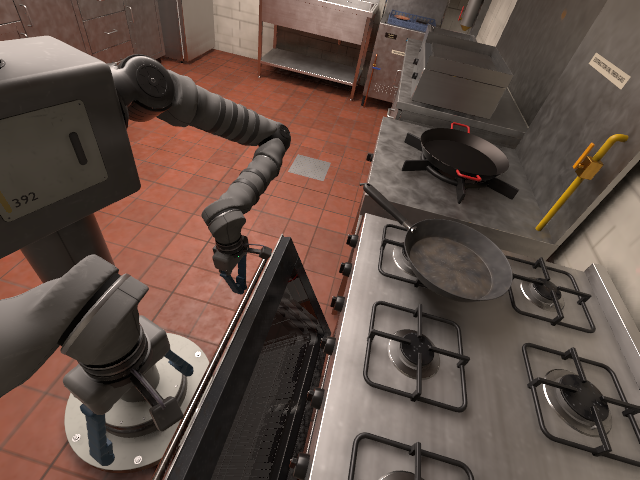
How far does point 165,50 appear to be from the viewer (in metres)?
3.918

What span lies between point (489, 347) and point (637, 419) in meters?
0.317

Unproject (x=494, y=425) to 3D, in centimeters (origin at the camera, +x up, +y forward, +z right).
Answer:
(-36.5, 66.5, 34.4)

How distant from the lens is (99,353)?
30.7cm

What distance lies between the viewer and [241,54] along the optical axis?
176.94 inches

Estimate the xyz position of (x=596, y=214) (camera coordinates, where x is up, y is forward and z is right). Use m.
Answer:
(0.084, 1.118, 0.916)

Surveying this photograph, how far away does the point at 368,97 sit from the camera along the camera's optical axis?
414.5cm

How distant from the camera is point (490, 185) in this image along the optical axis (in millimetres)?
1419

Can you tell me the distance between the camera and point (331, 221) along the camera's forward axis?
2.380 m

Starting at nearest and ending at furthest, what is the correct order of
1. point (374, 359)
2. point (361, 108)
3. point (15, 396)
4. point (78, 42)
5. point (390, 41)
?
point (374, 359)
point (15, 396)
point (78, 42)
point (390, 41)
point (361, 108)

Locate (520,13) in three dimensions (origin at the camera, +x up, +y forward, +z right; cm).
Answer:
(158.5, 236.3, 140.3)

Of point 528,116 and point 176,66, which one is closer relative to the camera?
point 528,116

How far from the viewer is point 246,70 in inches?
163.62

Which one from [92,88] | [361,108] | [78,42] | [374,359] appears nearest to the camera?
[92,88]

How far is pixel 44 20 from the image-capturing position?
2438mm

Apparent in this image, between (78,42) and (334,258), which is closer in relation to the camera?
(334,258)

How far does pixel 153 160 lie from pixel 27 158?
7.315 feet

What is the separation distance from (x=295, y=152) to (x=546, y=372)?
2550 mm

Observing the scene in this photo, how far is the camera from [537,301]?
3.006 feet

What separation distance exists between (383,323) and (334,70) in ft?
12.968

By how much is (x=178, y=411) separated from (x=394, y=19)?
3912 millimetres

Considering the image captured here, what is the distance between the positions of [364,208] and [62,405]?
4.661 ft

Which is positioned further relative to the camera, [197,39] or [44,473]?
[197,39]
